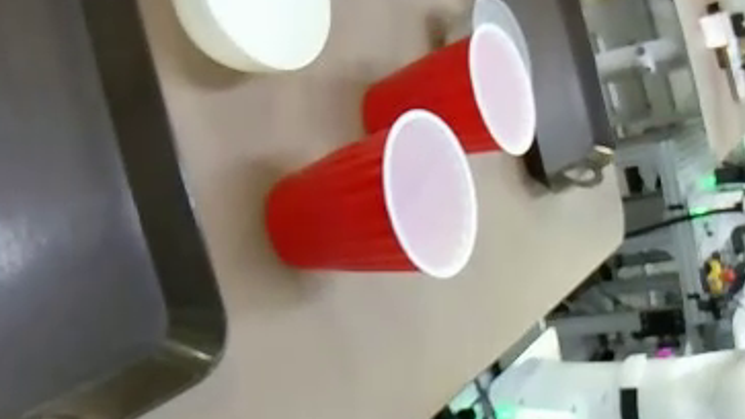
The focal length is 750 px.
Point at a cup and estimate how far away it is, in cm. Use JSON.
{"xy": [388, 204], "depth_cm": 39.1}
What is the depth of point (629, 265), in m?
2.649
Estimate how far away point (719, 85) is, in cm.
219.0
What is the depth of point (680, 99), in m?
2.689
